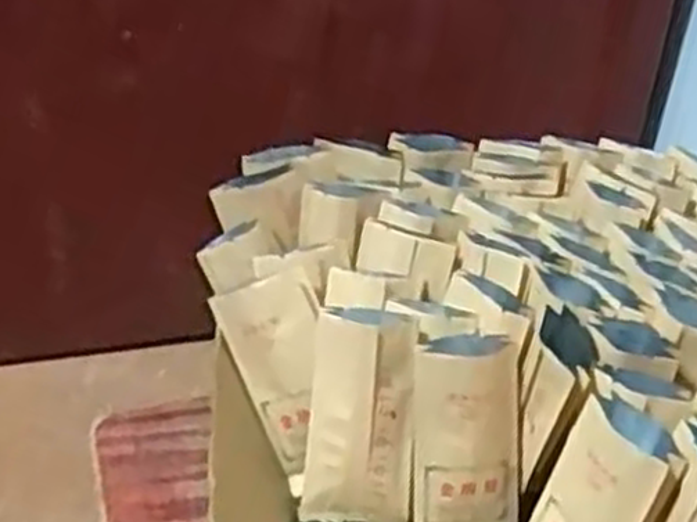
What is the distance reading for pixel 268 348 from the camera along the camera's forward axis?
0.51 m

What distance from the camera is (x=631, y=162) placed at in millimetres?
594

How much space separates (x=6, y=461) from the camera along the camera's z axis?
4.001ft

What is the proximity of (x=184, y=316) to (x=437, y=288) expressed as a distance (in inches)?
29.46

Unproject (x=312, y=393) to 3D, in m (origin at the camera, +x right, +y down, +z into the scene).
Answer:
(-0.017, 0.064, 0.502)

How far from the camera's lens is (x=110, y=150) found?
42.11 inches

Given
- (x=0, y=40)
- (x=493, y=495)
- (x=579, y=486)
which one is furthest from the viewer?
(x=0, y=40)

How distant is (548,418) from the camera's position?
47.5cm

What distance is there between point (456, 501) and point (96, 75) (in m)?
0.70

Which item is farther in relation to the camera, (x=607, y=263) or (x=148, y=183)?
(x=148, y=183)

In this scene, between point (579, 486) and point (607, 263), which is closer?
point (579, 486)

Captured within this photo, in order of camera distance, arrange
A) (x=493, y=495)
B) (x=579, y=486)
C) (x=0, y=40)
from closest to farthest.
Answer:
1. (x=579, y=486)
2. (x=493, y=495)
3. (x=0, y=40)

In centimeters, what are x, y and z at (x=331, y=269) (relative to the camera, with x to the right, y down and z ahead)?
(-0.8, 0.4, 52.0)

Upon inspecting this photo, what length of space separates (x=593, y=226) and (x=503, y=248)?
58 mm

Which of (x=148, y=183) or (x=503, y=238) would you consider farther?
(x=148, y=183)

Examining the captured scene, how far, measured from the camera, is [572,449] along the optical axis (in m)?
0.45

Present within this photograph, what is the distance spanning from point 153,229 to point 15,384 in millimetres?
285

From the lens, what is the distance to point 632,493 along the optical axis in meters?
0.42

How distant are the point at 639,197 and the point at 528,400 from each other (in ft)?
0.52

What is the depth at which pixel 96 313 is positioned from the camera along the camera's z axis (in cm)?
122.1

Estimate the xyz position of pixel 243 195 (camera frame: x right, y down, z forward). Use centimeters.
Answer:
(-5.5, -3.4, 55.5)

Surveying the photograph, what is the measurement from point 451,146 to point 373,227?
85mm

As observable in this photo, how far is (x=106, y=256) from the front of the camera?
1.16 metres
